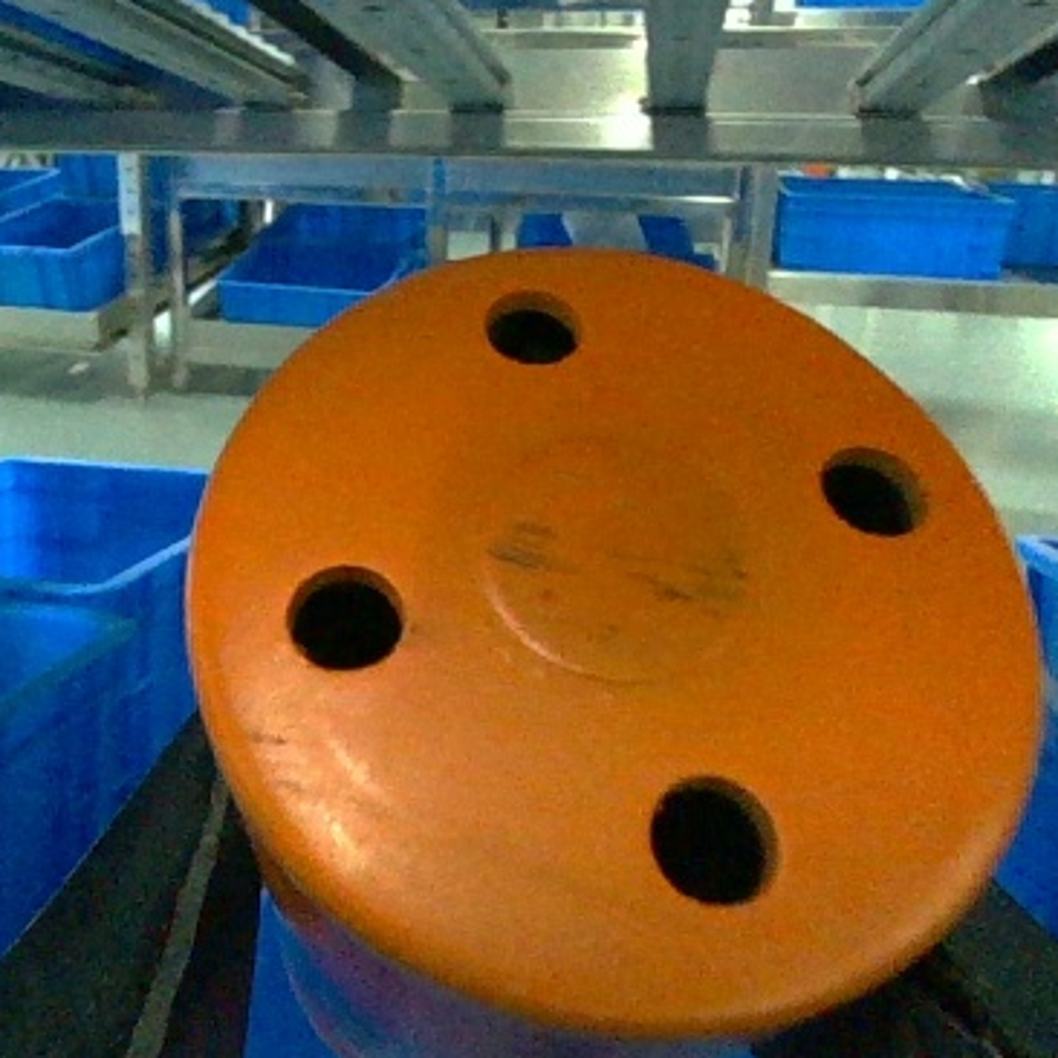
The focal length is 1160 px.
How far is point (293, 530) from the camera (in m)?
0.066
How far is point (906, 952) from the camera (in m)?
0.063
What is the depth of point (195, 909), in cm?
6.9
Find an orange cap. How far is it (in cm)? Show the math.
Position in the image: (617, 666)
Edge pixels: (479, 258), (747, 1043)
Size in pixels = sqrt((747 - 479)^2 + (1043 - 258)^2) = 829 px
Actual size: about 4.6 cm
Distance = focal length * actual size / size in pixels = 1160 * 4.6 / 829 = 6.4 cm
